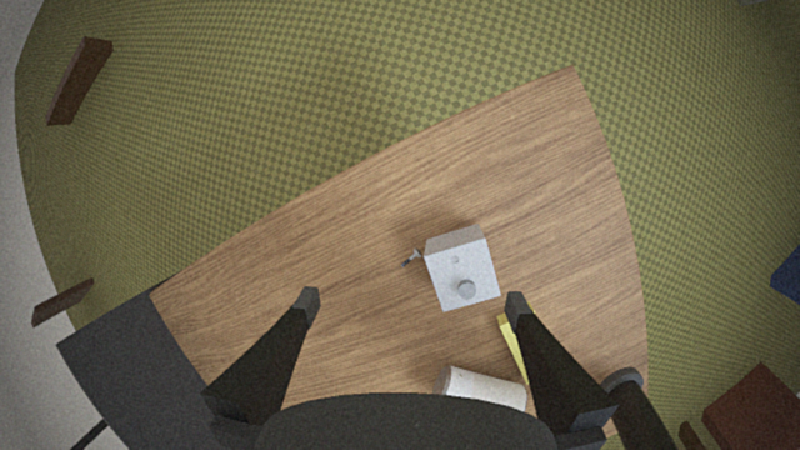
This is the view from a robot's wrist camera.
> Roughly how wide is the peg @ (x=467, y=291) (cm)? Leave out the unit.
1.8
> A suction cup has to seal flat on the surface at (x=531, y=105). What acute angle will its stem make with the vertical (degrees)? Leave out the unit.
0
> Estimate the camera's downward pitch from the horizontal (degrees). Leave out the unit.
74
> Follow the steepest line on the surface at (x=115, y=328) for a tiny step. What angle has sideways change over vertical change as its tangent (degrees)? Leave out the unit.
0
